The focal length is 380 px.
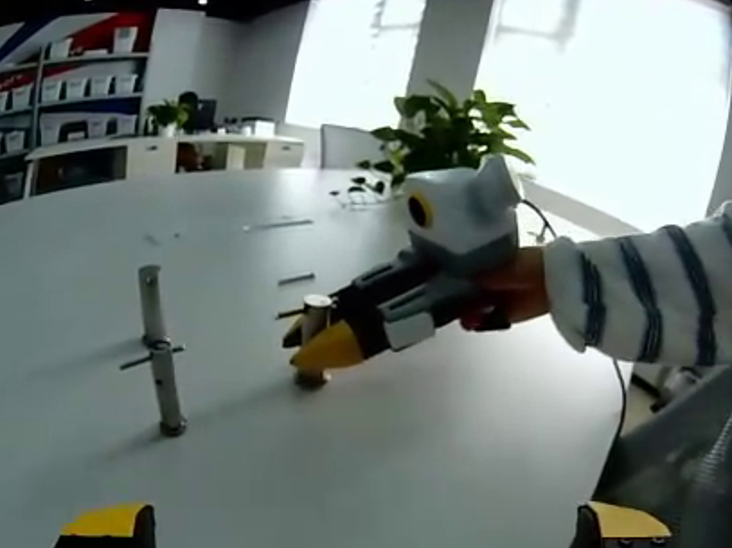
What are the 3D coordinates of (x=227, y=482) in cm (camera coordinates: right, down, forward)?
(-7.8, 11.3, 17.8)

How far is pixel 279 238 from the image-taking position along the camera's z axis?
576mm

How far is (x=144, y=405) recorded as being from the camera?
0.704 ft

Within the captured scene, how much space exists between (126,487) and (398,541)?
0.154 metres

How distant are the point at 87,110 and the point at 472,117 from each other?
15.394ft

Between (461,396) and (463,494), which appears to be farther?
(461,396)

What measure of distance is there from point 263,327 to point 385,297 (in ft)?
0.400

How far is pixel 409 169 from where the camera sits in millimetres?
895

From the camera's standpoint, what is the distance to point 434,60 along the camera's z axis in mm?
2630

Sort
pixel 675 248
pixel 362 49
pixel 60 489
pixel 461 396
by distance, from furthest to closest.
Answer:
1. pixel 362 49
2. pixel 461 396
3. pixel 675 248
4. pixel 60 489

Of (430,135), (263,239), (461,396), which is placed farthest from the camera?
(430,135)

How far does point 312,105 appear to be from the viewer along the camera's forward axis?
378.8cm

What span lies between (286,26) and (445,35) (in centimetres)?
235.8

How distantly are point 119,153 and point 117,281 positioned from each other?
9.668 feet

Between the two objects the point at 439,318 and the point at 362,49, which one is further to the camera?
the point at 362,49

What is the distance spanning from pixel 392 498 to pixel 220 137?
10.605ft

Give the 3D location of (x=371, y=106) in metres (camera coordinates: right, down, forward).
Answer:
(0.054, -1.566, 3.305)

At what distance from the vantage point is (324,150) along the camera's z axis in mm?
1700

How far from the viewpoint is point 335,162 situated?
1747 millimetres

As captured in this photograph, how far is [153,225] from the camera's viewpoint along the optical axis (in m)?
0.549

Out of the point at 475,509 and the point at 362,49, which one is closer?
the point at 475,509

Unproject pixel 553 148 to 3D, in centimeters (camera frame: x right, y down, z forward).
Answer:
(123.0, -89.0, 224.3)

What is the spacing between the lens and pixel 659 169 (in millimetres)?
1774
